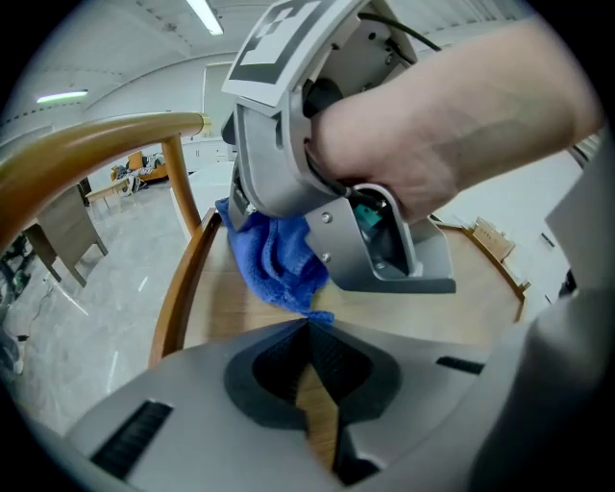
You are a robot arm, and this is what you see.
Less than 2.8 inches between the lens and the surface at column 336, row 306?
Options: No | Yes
No
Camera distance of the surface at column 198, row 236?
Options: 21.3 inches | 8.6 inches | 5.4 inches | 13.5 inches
5.4 inches
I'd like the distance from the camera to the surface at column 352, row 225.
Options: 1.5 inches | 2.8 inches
2.8 inches
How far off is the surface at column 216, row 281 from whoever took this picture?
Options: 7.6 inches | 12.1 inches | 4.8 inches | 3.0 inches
4.8 inches
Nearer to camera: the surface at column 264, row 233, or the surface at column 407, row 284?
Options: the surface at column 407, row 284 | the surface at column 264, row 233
the surface at column 407, row 284
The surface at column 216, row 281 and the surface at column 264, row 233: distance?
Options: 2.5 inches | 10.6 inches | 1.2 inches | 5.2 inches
2.5 inches
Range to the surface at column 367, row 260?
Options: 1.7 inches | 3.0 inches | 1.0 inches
3.0 inches
